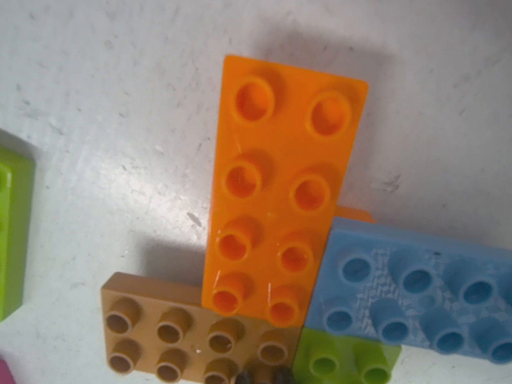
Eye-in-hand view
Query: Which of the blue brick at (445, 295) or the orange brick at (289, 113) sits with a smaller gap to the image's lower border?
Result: The blue brick
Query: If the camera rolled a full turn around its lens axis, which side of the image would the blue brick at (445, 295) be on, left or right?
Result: Right
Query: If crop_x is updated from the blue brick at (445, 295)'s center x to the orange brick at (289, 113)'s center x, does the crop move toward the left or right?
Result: Left
